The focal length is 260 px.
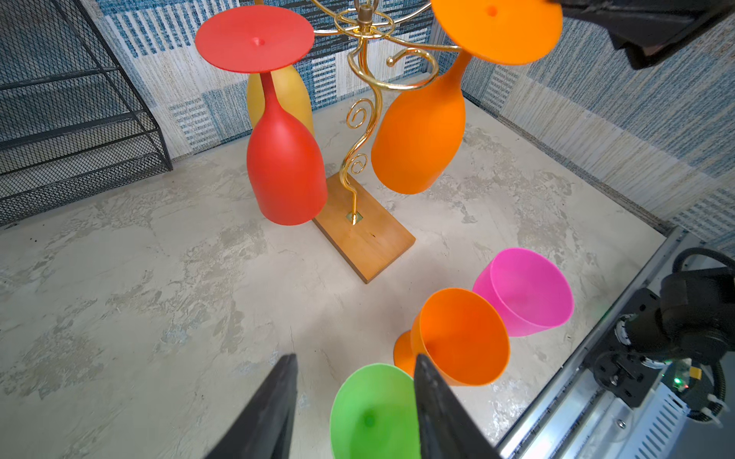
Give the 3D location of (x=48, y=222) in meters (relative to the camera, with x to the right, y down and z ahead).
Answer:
(-0.580, 0.002, 0.490)

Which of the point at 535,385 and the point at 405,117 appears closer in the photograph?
the point at 405,117

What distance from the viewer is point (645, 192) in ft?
1.824

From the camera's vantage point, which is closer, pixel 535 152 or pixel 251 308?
pixel 251 308

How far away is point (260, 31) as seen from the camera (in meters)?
0.176

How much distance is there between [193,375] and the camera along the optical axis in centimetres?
36.0

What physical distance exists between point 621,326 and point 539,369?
0.496 ft

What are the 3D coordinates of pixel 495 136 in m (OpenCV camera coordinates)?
(0.373, -0.209, 0.672)

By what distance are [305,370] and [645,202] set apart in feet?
2.536

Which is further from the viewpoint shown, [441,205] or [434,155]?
[441,205]

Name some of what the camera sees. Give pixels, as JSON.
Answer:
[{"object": "orange wine glass", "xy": [417, 135]}]

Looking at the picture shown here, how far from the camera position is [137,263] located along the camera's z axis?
44.8 cm

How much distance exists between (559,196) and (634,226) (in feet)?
0.474

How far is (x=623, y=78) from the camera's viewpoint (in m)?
0.515

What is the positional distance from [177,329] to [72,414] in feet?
0.457

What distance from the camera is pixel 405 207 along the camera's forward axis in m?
0.535

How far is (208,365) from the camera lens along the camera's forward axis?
367 mm

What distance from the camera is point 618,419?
35.1 cm
